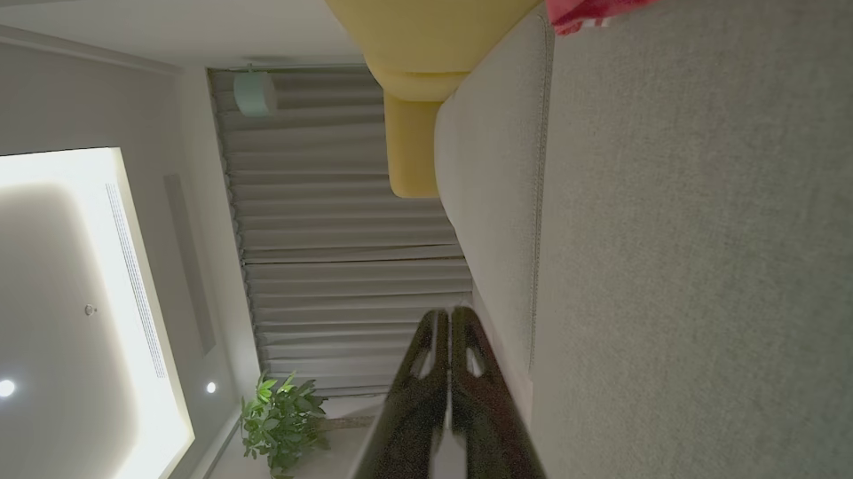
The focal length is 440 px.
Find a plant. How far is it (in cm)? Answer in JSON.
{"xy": [280, 418], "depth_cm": 326.0}
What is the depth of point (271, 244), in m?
3.70
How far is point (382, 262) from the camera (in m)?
3.81
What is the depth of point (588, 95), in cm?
26.7
